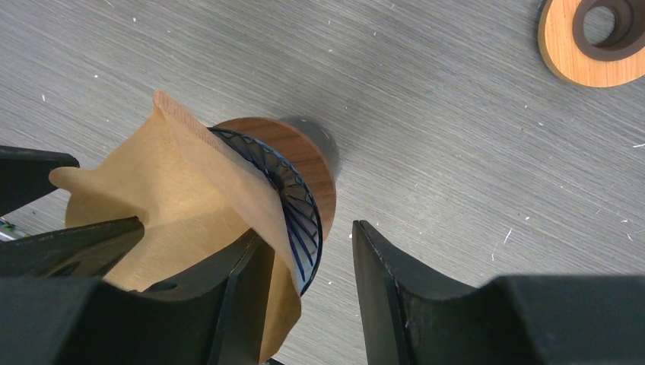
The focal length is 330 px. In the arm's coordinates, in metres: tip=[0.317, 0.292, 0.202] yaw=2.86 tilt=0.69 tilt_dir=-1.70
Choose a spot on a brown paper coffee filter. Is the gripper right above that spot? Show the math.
Brown paper coffee filter: pixel (173, 179)
Spot straight below the gripper: (311, 226)
Offset right in the picture ~ -0.051 m
Offset up in the picture ~ 0.025 m
Picture right, in the arm's axes = (cos(yaw), sin(yaw)) = (cos(2.86), sin(2.86)) = (-0.961, 0.278)
Picture up, in the arm's axes = (-sin(yaw), cos(yaw)) = (-0.278, -0.961)
Move = offset right * picture right + offset up * picture up = -0.051 * (-0.961, 0.278) + 0.025 * (-0.278, -0.961) = (0.042, -0.038) m
New position = tip + move = (0.317, 0.292) + (0.042, -0.038) = (0.359, 0.254) m
Distance to move = sqrt(0.042**2 + (-0.038)**2) = 0.057 m
Lined up (within 0.02 m)? 0.057 >= 0.02, so no
